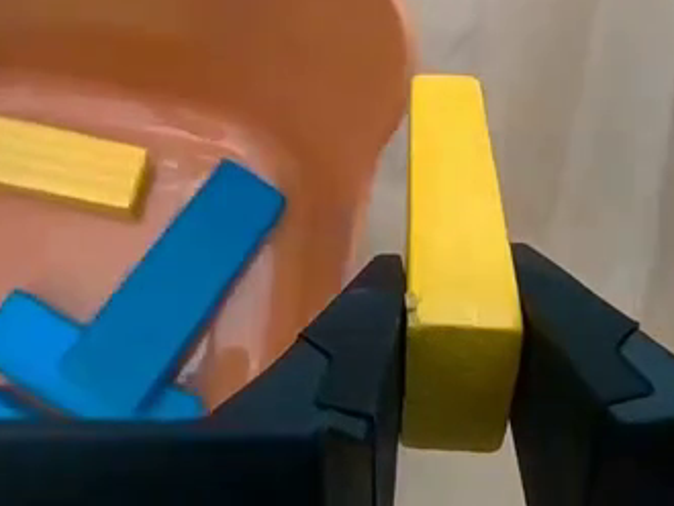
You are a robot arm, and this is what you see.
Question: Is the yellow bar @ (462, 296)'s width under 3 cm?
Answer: yes

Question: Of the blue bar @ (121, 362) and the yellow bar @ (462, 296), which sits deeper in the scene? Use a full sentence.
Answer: Between the blue bar @ (121, 362) and the yellow bar @ (462, 296), the object deeper in the scene is the blue bar.

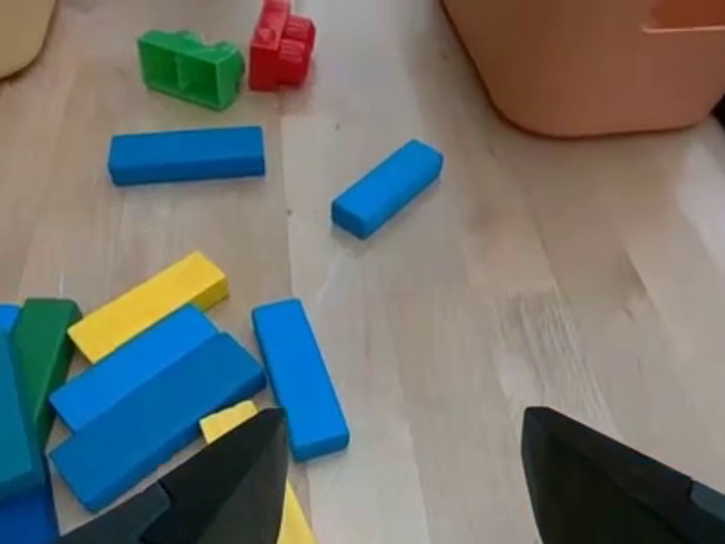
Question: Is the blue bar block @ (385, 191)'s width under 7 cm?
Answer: yes

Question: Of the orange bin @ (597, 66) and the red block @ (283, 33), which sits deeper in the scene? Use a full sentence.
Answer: Between the orange bin @ (597, 66) and the red block @ (283, 33), the object deeper in the scene is the red block.

